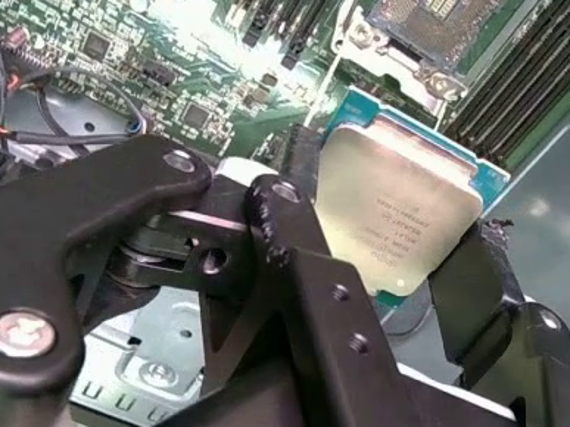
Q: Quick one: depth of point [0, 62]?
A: In this image, the depth of point [0, 62] is roughly 30.5 cm.
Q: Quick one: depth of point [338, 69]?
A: In this image, the depth of point [338, 69] is roughly 29.7 cm.
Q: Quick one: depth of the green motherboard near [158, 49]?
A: In this image, the depth of the green motherboard near [158, 49] is roughly 30.2 cm.
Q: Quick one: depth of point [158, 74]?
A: In this image, the depth of point [158, 74] is roughly 30.9 cm.
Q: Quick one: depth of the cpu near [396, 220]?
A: In this image, the depth of the cpu near [396, 220] is roughly 14.5 cm.
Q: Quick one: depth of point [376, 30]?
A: In this image, the depth of point [376, 30] is roughly 28.0 cm.
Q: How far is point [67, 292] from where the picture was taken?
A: Point [67, 292] has a depth from the camera of 7.1 cm.
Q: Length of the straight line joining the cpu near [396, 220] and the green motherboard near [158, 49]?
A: Taking depth into account, the cpu near [396, 220] and the green motherboard near [158, 49] are 19.9 cm apart.
